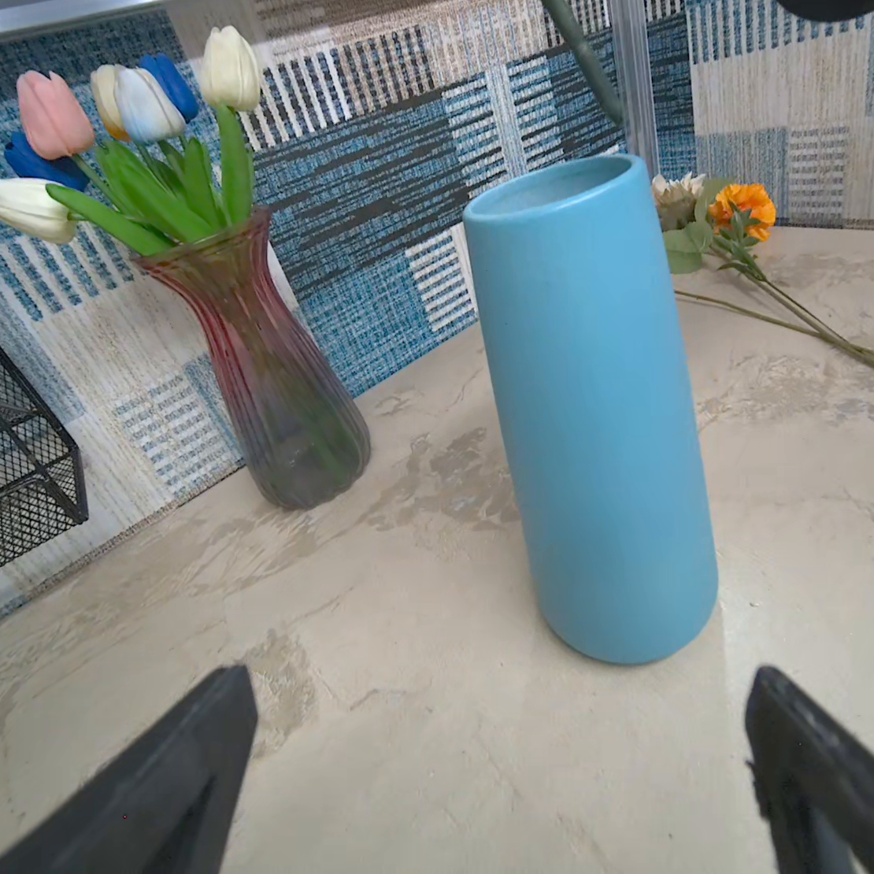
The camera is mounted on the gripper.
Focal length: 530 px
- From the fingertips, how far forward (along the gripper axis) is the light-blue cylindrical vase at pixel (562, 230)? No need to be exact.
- The light-blue cylindrical vase at pixel (562, 230): 12 cm.
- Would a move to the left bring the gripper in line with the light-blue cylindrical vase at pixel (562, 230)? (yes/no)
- No.
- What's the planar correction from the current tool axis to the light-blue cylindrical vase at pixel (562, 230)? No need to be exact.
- It's 2 cm to the right and 5 cm up in the gripper's frame.
